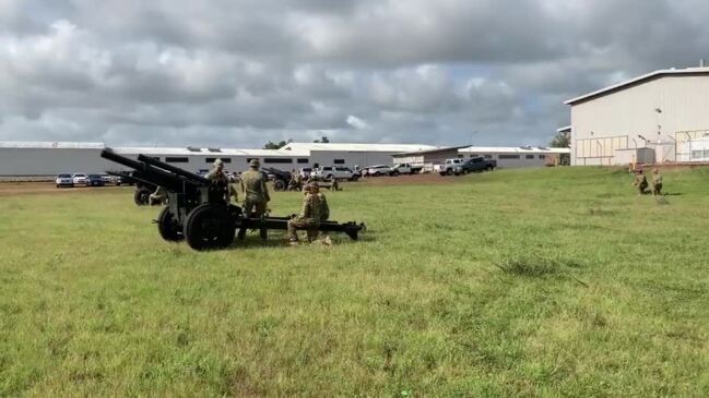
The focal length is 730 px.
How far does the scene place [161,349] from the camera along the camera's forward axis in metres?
5.63

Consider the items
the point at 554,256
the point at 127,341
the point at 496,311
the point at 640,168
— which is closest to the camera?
the point at 127,341

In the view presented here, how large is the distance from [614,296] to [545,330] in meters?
2.02

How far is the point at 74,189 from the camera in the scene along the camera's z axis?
184 ft

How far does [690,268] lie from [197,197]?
26.1 feet

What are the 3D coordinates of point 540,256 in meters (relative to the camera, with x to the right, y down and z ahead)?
(2.81, 0.88, 11.09)

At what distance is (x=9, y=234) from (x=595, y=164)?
55.0 m

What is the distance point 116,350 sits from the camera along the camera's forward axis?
561 cm

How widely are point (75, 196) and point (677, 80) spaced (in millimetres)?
44908

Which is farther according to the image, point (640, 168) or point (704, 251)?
point (640, 168)

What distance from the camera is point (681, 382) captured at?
4949 mm

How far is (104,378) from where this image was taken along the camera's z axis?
496 cm

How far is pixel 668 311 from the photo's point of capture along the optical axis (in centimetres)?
718

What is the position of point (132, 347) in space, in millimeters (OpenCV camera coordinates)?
(-1715, 1149, 5676)

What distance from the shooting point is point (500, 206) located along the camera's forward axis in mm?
24719

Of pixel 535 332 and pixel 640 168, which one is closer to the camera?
pixel 535 332

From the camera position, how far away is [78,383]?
15.9 feet

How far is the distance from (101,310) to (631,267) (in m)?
6.91

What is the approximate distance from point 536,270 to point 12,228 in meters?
13.4

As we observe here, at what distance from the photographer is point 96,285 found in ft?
28.2

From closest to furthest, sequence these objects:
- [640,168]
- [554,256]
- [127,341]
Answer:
[127,341] < [554,256] < [640,168]

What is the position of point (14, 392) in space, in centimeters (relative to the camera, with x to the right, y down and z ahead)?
(-218, 124, 472)
